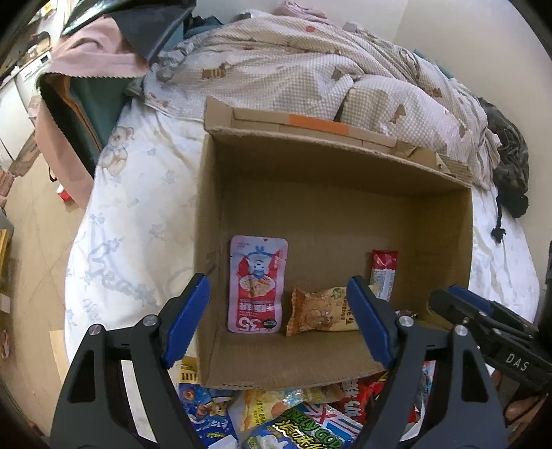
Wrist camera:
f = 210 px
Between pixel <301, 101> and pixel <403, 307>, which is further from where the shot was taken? Pixel <301, 101>
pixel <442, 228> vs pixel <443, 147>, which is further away Pixel <443, 147>
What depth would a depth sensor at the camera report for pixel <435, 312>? 0.120 m
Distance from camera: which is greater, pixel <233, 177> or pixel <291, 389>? Pixel <233, 177>
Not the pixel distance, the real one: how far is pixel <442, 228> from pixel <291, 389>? 0.254 m
